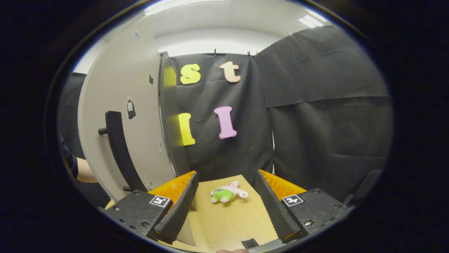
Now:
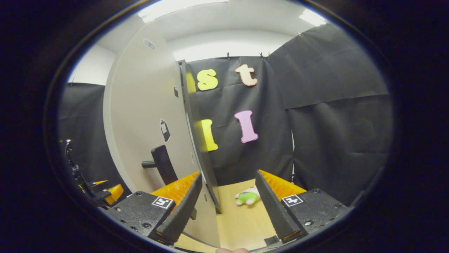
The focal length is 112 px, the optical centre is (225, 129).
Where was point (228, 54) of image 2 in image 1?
[215, 50]
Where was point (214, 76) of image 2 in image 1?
[198, 70]
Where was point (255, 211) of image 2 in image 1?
[231, 209]
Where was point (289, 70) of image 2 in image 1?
[274, 68]
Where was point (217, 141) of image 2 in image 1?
[195, 136]
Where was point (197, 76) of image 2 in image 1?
[181, 70]
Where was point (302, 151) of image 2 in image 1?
[282, 151]
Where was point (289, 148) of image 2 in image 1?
[269, 147]
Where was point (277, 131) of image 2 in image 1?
[257, 129]
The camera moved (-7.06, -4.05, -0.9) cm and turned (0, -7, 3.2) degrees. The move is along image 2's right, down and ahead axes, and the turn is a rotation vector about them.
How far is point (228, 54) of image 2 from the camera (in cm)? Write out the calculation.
In image 1: (215, 50)
Lens distortion: too large to triangulate
Depth by eye ≈ 92.6 cm
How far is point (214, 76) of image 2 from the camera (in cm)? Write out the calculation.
In image 1: (198, 70)
Lens distortion: too large to triangulate
Depth by eye ≈ 93.2 cm
